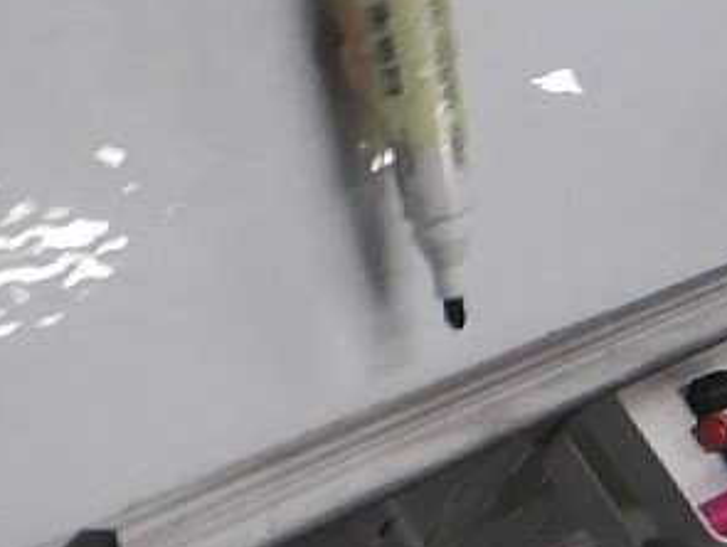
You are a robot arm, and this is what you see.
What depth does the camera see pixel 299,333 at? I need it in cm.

25.9cm

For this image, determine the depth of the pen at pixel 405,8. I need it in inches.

9.6in

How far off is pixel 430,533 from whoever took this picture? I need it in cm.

56.5cm

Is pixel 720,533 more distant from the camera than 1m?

no

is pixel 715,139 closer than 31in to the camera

yes

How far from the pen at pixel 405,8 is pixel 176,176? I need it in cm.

5.7cm

